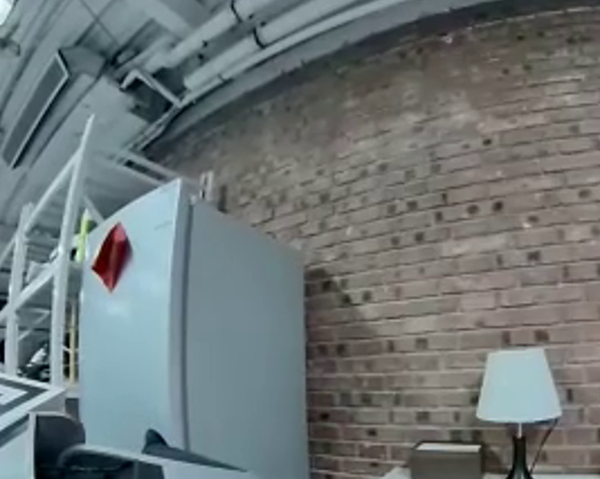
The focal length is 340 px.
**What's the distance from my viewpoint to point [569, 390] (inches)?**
It's roughly 27 in from the lens.

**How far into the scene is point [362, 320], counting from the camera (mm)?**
About 1135 mm from the camera.

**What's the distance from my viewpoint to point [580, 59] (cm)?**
Somewhere near 98 cm.

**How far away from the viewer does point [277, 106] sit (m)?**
1.78 m, roughly.

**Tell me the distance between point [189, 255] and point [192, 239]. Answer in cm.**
Best guess: 4 cm.

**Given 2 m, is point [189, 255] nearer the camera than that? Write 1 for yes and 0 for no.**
1

